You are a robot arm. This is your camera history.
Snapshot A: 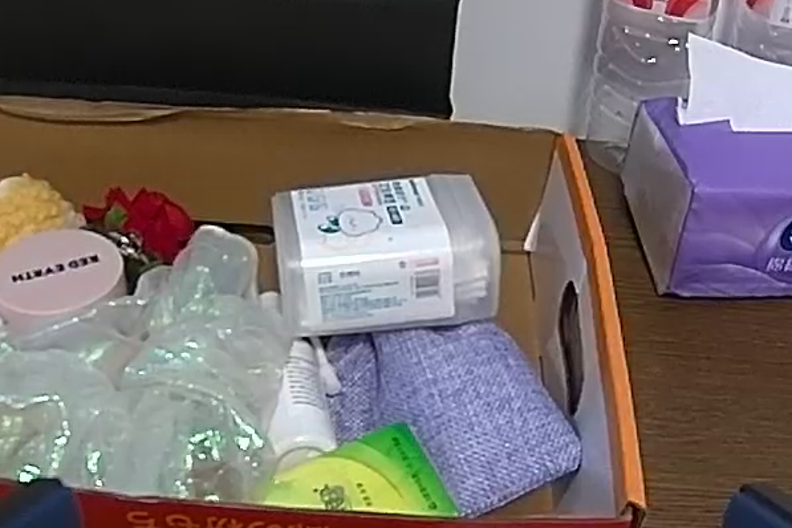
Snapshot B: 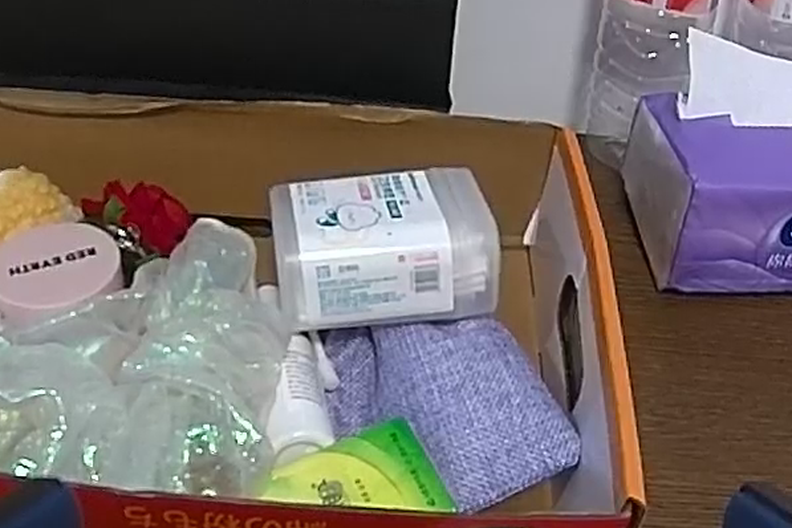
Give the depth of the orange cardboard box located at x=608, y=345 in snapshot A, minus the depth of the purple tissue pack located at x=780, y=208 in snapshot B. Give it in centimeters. -11.2 cm
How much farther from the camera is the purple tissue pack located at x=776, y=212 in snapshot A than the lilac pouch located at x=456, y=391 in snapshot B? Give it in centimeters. 8.5 cm
